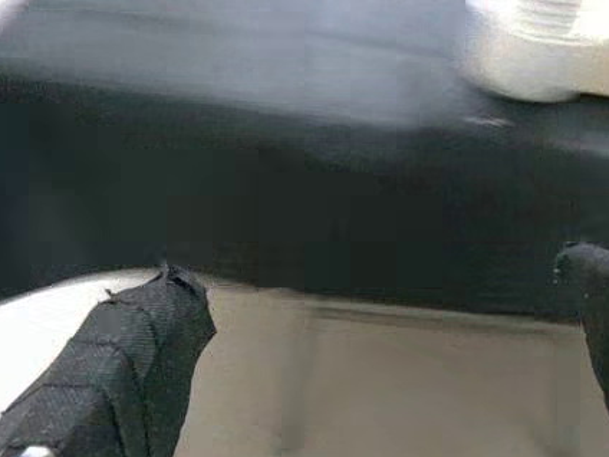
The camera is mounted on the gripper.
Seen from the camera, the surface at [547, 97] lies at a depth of 0.24 m.
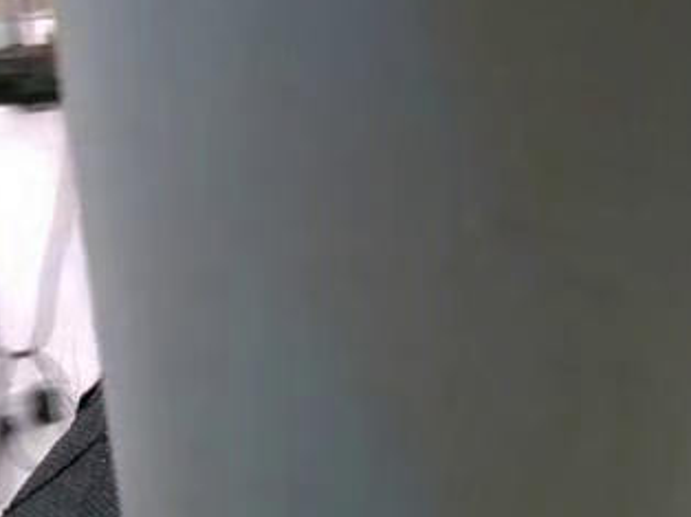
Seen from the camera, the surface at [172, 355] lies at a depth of 0.05 m.
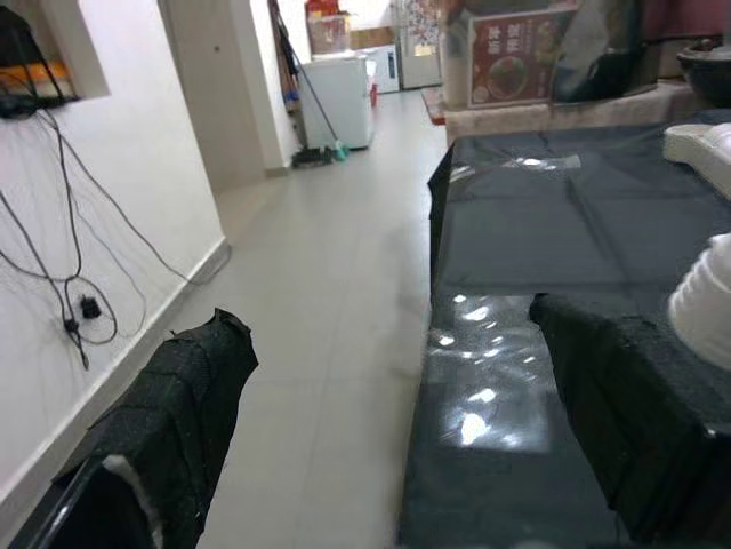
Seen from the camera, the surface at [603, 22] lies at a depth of 1.01 m.
